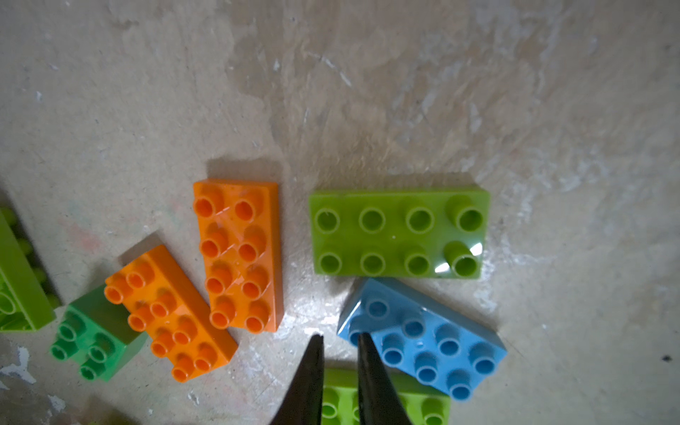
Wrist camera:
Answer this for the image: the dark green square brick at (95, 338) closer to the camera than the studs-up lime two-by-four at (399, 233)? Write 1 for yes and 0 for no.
0
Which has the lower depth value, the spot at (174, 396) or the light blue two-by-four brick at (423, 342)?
Closer: the light blue two-by-four brick at (423, 342)
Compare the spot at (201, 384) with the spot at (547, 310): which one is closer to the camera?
I'd say the spot at (547, 310).
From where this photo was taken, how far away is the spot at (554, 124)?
Depth: 0.081 m.
